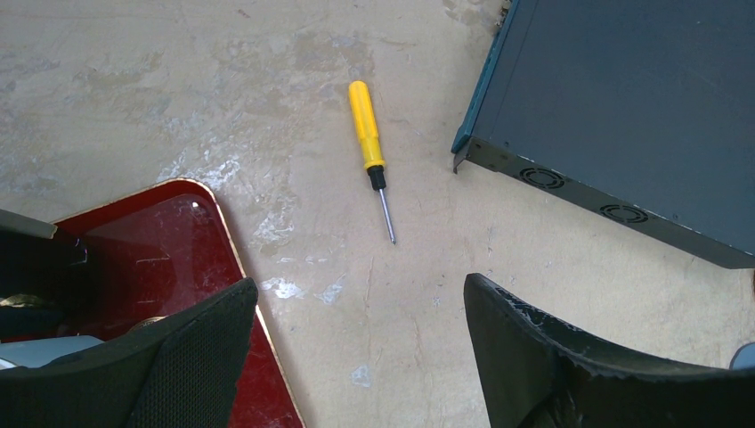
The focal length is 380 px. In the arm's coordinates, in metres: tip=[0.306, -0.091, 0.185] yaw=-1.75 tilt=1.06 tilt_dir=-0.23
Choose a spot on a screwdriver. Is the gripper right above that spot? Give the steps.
Screwdriver: at (365, 125)
Spot straight below the gripper: (350, 295)
Offset right in the picture ~ 0.009 m
Offset up in the picture ~ 0.142 m
Picture right, in the arm's axes = (cos(yaw), sin(yaw)) = (cos(-1.75), sin(-1.75)) = (-0.178, -0.984)
Picture up, in the arm's axes = (-sin(yaw), cos(yaw)) = (0.984, -0.178)
Move = offset right * picture right + offset up * picture up = 0.009 * (-0.178, -0.984) + 0.142 * (0.984, -0.178) = (0.138, -0.034) m
New position = tip + move = (0.306, -0.091) + (0.138, -0.034) = (0.444, -0.125) m
Length of the move = sqrt(0.138**2 + (-0.034)**2) = 0.142 m
Lined up (within 0.02 m)? 0.142 >= 0.02, so no
